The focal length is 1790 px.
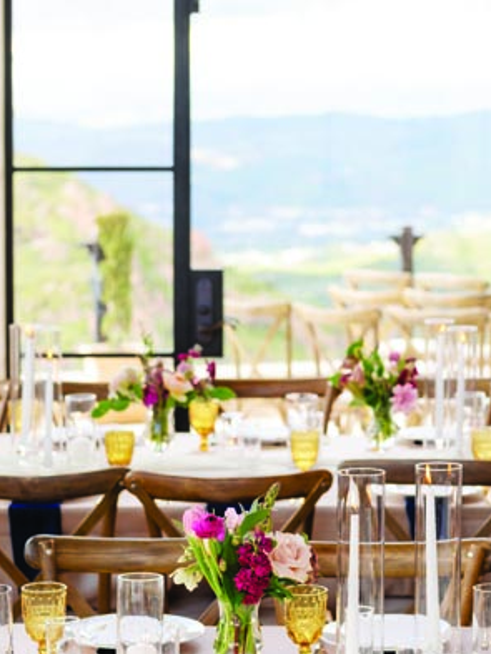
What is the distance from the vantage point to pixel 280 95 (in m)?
15.3

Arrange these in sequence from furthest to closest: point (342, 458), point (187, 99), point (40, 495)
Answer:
1. point (187, 99)
2. point (342, 458)
3. point (40, 495)

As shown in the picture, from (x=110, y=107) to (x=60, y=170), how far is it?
0.35 meters

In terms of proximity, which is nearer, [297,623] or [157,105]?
[297,623]

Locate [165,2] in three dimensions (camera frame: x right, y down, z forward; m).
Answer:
(-0.32, -1.30, 7.20)

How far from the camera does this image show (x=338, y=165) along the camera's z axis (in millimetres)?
15698

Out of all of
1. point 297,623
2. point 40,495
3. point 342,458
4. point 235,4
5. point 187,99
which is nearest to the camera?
point 297,623

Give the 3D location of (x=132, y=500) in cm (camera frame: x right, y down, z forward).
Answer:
(-30, 46, 479)

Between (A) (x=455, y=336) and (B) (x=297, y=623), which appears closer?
(B) (x=297, y=623)

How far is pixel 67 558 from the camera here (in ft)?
11.3

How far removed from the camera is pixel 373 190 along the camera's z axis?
1576cm

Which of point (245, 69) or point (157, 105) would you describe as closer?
point (157, 105)

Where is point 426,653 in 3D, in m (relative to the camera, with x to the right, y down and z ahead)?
(0.29, 0.51, 2.81)

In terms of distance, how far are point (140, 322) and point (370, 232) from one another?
26.9ft

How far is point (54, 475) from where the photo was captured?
429 cm

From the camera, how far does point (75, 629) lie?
319cm

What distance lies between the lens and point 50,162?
7.35m

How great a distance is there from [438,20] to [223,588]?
12621 millimetres

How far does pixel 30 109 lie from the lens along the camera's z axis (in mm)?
7425

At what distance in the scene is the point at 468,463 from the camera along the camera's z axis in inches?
166

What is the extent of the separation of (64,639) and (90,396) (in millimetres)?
2032

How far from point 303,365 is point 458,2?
3.49m

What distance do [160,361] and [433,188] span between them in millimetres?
10344
